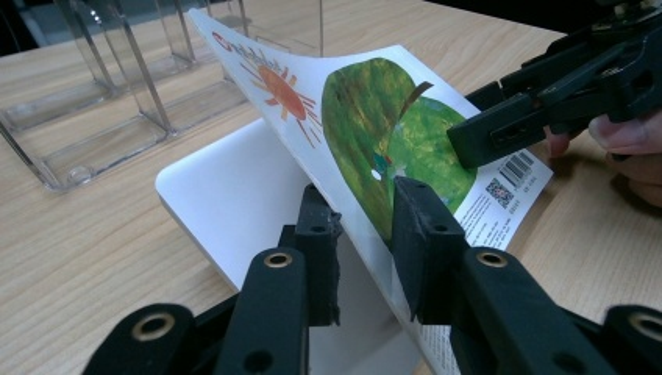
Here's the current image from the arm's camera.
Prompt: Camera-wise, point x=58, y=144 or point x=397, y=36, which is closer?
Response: Point x=58, y=144

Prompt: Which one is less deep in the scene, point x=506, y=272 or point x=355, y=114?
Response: Point x=506, y=272

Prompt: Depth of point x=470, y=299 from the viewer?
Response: ~65 mm

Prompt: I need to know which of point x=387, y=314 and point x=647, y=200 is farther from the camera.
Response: Point x=647, y=200

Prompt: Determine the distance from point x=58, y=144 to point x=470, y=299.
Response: ~301 mm

